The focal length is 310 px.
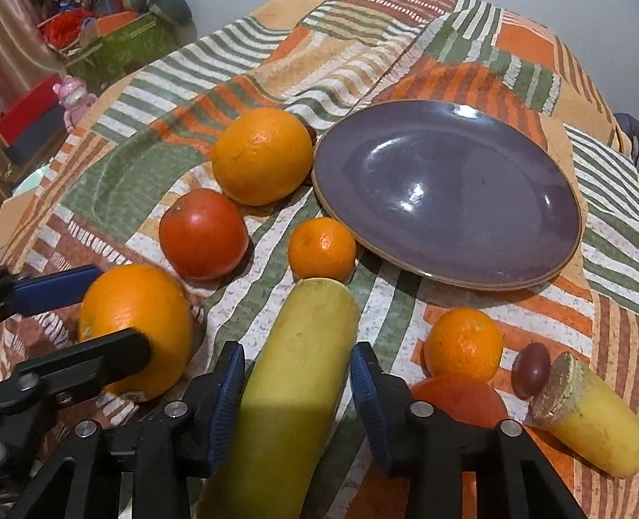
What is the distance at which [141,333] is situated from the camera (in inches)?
3.98

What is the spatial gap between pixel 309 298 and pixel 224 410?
0.057 metres

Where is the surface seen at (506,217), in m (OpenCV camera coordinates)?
(0.123, -0.029, 0.174)

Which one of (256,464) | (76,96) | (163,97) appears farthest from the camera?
(76,96)

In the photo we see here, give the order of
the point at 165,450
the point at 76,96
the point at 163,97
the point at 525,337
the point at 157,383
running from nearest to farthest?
the point at 165,450, the point at 157,383, the point at 525,337, the point at 163,97, the point at 76,96

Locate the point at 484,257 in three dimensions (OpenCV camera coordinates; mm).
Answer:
(94, -2, 157)

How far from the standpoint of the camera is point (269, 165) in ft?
0.560

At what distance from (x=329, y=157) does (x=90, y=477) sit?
21.4 cm

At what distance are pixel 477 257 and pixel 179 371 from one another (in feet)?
0.534

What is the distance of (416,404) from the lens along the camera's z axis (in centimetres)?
7.7

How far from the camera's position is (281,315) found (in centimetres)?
12.4

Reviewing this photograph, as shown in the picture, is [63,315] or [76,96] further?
[76,96]

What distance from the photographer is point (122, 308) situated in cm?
10.2

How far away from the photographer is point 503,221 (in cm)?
17.3

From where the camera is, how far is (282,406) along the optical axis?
9.2 cm

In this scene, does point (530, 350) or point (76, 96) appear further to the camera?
point (76, 96)

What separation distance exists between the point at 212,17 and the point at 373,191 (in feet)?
5.192

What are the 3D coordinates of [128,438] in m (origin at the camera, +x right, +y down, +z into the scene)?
(-0.051, 0.048, 0.060)

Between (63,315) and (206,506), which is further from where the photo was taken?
(63,315)

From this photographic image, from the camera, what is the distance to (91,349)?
0.255 ft

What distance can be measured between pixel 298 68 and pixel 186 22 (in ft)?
4.660

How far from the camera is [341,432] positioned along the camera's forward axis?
11.0 cm

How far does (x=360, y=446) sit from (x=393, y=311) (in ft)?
0.221
